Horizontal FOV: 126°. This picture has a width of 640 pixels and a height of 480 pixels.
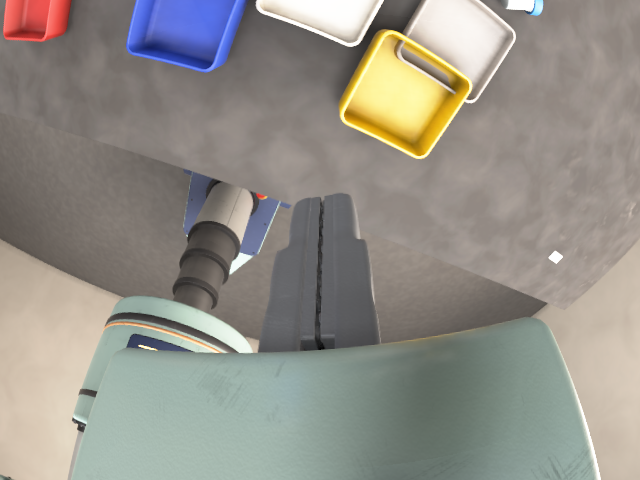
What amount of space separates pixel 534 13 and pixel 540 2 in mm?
14

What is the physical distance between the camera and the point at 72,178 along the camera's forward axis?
116.3 centimetres

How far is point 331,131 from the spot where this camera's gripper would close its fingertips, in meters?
0.161

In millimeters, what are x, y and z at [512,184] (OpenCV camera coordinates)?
(240, -69, 304)

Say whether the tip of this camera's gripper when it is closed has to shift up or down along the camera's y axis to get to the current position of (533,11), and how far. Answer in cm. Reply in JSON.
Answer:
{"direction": "up", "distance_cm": 17.4}

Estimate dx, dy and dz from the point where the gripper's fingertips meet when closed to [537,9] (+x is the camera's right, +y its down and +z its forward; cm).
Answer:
(18.7, -17.4, 1.3)

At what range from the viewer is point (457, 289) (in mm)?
1742

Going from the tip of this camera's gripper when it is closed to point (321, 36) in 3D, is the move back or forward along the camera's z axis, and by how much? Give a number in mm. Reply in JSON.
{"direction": "forward", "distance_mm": 77}

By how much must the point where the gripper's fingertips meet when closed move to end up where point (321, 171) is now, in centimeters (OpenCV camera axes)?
(-0.1, -4.6, 17.1)

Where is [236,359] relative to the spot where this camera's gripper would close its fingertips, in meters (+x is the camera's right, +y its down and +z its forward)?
(-0.017, 0.047, -0.088)

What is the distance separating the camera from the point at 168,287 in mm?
1761

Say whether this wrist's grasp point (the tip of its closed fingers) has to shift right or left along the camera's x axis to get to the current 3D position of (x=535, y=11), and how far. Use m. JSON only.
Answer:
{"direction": "right", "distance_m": 0.186}

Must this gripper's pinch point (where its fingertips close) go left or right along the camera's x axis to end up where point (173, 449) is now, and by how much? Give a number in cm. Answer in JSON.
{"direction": "left", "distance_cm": 2.5}

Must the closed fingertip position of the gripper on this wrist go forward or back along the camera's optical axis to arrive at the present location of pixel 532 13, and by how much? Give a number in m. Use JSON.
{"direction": "forward", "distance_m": 0.020}

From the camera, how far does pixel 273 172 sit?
304 millimetres

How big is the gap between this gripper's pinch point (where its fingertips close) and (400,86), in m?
0.168

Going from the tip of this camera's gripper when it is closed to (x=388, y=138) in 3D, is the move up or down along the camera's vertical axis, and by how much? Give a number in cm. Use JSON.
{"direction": "up", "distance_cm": 6.5}

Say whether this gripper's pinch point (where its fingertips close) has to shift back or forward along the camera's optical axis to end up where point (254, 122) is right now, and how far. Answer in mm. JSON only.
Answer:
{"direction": "forward", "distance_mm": 133}
